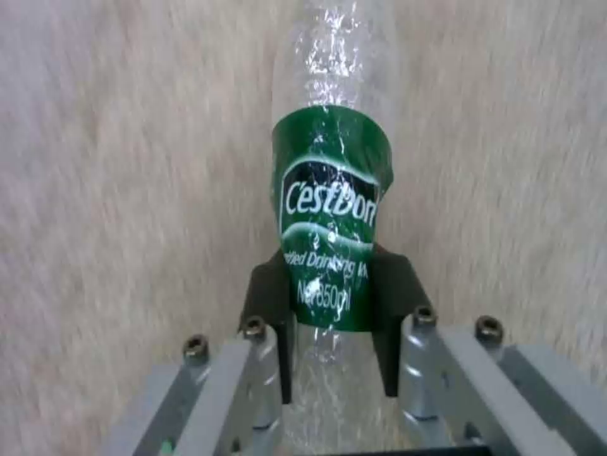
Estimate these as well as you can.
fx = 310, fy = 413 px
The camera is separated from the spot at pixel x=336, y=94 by 111 millimetres.
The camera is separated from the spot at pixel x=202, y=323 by 164 millimetres.
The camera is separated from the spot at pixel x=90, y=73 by 195 millimetres.
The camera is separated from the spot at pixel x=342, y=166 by 107 millimetres.
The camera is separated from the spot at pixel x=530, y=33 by 179 millimetres.
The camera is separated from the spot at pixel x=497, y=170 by 167 millimetres.
